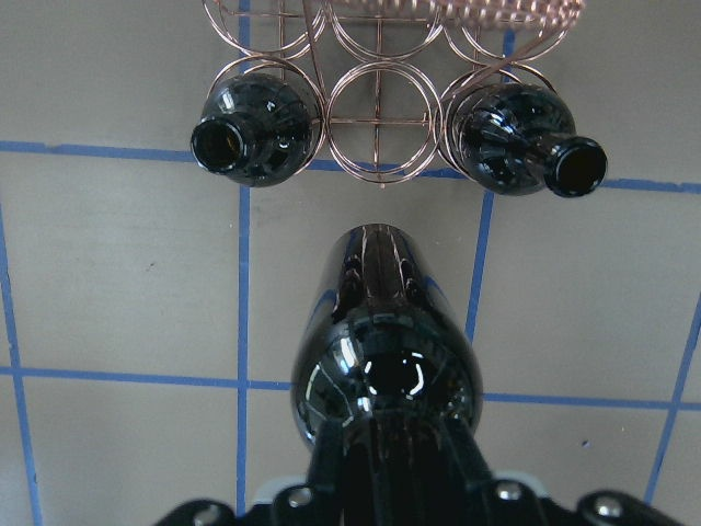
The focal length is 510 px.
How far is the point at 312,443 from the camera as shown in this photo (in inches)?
7.18

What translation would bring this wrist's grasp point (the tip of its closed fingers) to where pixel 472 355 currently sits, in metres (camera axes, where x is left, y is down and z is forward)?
(-0.035, -0.022, 0.040)

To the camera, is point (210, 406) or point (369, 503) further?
point (210, 406)

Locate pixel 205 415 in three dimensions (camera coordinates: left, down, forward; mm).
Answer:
(168, 173, 561)

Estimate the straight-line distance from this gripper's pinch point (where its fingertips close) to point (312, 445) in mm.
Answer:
36

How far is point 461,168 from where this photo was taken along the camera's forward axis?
373 mm

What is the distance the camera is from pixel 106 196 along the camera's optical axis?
49.3 cm

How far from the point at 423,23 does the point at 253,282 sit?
11.56 inches

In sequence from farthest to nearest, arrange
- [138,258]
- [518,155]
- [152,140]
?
[138,258] → [152,140] → [518,155]

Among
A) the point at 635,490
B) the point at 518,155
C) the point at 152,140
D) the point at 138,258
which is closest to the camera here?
the point at 518,155

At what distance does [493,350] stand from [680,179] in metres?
0.249

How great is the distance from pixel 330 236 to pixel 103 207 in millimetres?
224

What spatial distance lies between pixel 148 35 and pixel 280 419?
407 mm

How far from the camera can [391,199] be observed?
0.495 metres

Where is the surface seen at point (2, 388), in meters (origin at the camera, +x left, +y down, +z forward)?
(0.389, 0.141, 0.552)

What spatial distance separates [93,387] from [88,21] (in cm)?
37.0

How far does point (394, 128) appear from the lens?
1.563ft

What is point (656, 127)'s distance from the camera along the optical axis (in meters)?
0.477

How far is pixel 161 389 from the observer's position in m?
0.552

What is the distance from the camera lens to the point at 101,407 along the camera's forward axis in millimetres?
558

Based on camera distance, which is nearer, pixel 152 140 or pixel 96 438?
pixel 152 140

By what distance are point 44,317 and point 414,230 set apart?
395 millimetres

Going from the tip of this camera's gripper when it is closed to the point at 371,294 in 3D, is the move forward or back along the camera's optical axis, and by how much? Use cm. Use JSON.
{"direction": "forward", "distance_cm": 5.5}

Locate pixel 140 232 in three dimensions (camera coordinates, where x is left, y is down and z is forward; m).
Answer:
(0.215, -0.027, 0.503)

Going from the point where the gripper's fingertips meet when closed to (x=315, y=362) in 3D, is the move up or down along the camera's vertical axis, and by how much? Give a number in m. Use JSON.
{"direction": "up", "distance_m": 0.023}

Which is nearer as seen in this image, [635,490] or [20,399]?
[20,399]

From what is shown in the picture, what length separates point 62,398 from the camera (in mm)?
555
